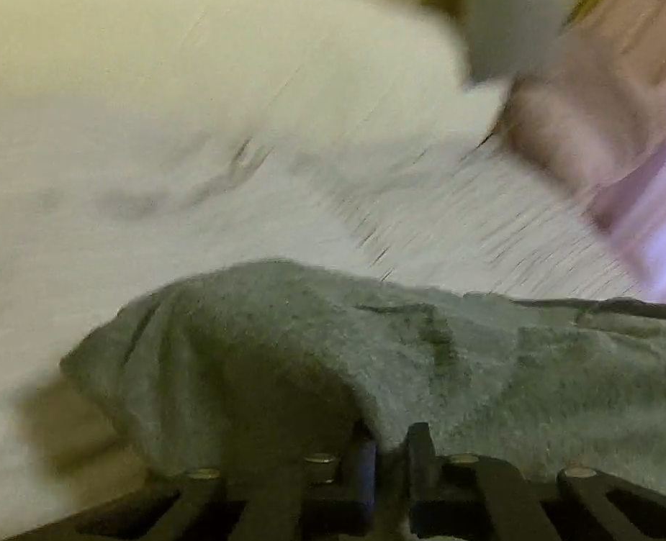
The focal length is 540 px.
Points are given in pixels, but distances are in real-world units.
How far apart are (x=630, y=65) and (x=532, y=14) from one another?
66.9 centimetres

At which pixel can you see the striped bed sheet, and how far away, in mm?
[46, 276], 335 mm

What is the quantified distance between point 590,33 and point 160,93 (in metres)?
1.427

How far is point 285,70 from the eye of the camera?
66.7cm

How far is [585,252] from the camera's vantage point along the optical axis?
106.0 cm

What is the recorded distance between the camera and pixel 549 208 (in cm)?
111.8

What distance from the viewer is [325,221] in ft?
1.999

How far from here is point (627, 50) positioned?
4.557 feet

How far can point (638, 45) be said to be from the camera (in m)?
1.359

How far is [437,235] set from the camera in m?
0.789

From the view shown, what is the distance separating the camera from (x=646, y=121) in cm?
132.1

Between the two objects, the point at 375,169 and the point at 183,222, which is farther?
the point at 375,169

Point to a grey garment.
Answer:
[478,362]

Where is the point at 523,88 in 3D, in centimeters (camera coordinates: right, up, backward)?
(43.5, 43.5, -115.5)

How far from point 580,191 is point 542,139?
15.6cm

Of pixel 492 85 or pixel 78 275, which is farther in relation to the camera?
pixel 492 85

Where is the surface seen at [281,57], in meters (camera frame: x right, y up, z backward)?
(-0.070, 0.273, -0.653)

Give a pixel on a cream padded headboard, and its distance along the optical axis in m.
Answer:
(118,46), 0.475 m

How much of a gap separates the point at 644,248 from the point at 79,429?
1655 millimetres

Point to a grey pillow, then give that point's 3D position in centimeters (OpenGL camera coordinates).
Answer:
[507,3], at (31.9, 52.1, -90.5)

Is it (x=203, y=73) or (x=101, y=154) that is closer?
(x=101, y=154)
